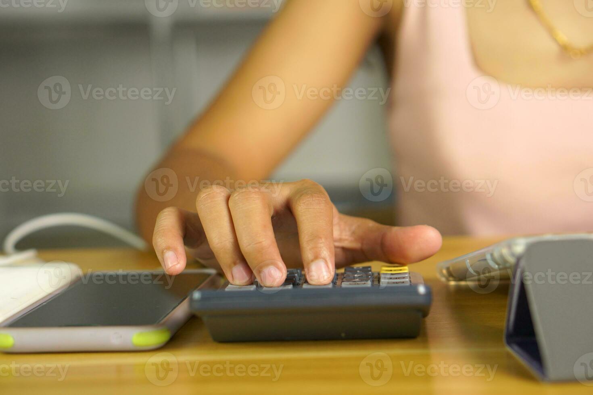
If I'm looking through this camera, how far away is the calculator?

34.6 cm

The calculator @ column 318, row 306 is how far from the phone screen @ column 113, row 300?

11.1 cm

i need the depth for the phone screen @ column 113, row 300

40.2 cm

